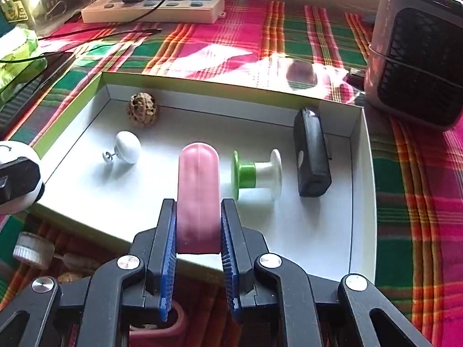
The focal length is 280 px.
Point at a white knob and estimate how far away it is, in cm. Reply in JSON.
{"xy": [126, 147], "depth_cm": 20.5}
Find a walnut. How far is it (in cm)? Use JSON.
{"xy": [143, 107], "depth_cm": 22.9}
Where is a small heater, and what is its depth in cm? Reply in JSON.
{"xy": [426, 54], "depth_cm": 17.0}
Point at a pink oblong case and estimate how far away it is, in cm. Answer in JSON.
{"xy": [198, 196], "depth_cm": 11.1}
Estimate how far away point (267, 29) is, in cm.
37.4
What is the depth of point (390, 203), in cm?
17.2
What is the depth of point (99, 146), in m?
0.237
